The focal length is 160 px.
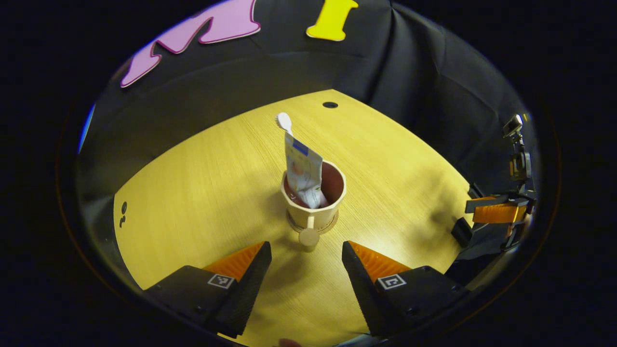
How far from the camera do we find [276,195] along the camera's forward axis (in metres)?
0.285

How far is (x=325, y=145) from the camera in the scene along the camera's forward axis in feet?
1.193

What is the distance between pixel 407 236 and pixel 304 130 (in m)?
0.375

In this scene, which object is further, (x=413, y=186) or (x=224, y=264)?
(x=413, y=186)

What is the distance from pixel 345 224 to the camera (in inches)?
9.94

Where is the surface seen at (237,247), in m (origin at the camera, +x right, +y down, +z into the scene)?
(-0.120, 0.137, 0.221)

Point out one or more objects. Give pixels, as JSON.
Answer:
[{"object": "round coaster", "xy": [328, 225]}]

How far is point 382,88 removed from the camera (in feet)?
1.823

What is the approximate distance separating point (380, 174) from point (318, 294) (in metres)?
0.295

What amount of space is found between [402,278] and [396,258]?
0.201m

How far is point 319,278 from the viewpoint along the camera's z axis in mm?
198

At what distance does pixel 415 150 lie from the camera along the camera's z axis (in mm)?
365

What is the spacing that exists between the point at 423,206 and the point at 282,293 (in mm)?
340

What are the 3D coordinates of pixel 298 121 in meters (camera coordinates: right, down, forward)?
(-0.026, -0.185, 0.421)

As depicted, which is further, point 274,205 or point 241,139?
point 241,139

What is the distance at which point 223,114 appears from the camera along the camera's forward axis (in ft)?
1.266

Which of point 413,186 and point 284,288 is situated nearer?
point 284,288

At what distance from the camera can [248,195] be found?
0.282 meters
